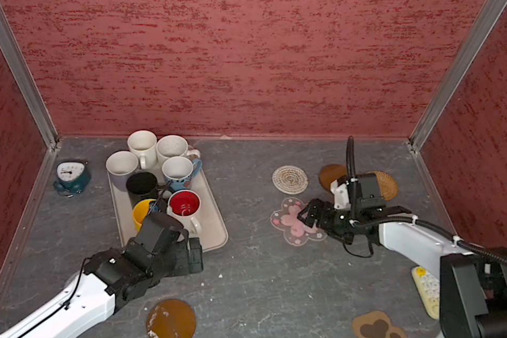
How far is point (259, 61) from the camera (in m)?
1.039
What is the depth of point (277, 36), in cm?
98.0
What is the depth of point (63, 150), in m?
1.226
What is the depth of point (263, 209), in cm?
107.2
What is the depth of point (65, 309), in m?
0.500
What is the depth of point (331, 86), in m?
1.109
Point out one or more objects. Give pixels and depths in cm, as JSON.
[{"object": "white woven round coaster", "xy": [291, 180], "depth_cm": 112.9}, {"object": "white mug", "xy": [120, 164], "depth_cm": 107.8}, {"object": "white mug", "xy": [169, 146], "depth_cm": 113.2}, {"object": "white mug", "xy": [143, 143], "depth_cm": 112.4}]
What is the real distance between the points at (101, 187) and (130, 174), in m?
0.140
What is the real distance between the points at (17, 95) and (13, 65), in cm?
9.3
